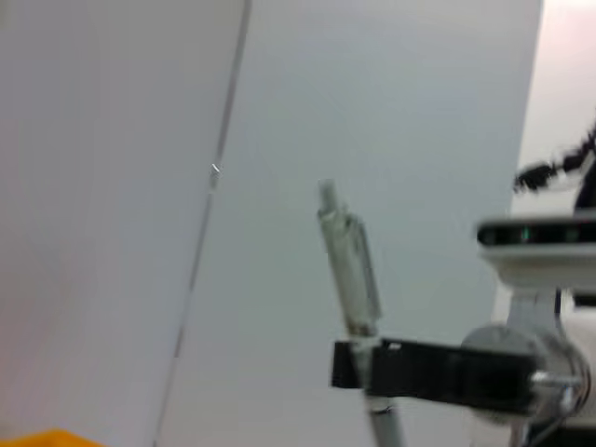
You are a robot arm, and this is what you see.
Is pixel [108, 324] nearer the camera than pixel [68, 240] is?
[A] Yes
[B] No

B

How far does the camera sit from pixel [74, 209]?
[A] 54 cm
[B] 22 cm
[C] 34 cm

A

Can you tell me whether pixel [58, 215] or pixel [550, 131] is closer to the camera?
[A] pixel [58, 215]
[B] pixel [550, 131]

A

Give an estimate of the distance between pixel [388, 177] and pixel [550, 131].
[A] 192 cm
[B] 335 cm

A

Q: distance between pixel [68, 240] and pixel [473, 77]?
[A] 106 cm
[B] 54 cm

B

